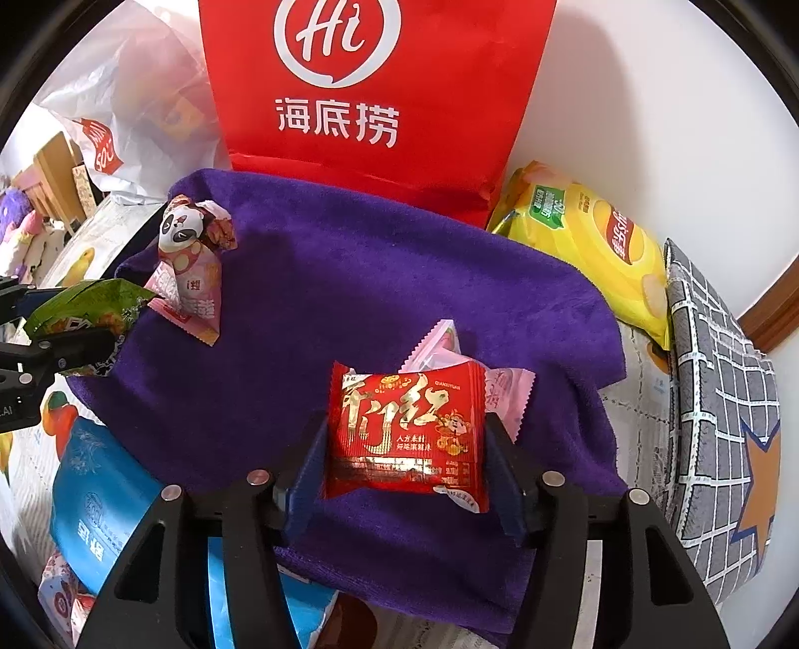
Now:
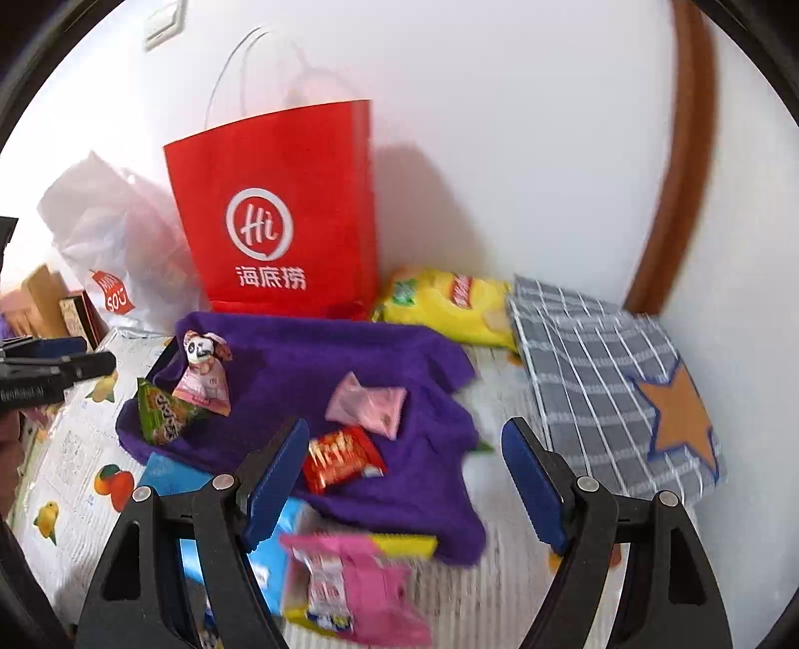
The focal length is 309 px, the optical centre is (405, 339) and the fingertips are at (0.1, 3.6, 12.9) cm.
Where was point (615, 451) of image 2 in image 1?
[717, 523]
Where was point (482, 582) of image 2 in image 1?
out of view
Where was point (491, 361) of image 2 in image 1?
[634, 352]
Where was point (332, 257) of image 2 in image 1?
[459, 99]
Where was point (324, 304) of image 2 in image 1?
[421, 181]
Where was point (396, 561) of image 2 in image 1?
out of view
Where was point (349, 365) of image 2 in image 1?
[439, 296]
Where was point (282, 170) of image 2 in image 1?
out of view
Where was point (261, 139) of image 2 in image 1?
out of view
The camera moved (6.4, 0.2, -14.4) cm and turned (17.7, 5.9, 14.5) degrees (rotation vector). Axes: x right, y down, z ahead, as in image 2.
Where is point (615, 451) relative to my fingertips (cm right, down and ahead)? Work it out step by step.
In image 1: (717, 523)
Lens distortion: too large to triangulate
Depth ≈ 23.7 cm
Right of the camera ≈ 20.6 cm
Down from the camera ≈ 11.0 cm
From the fingertips = (right, down, depth) − fingertips = (20.6, 11.0, 23.7) − (0.1, 3.6, 12.9) = (20.5, 7.4, 10.8) cm
Would closing now pinch that exact spot? no
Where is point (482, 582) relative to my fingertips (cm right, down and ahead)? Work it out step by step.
In image 1: out of view, so can't triangulate
Depth ≈ 17.9 cm
Right of the camera ≈ 6.0 cm
Down from the camera ≈ 18.9 cm
From the fingertips = (right, down, depth) − fingertips = (6.0, 18.9, 17.9) − (0.1, 3.6, 12.9) = (5.9, 15.3, 5.0) cm
Would closing now pinch that exact spot? no
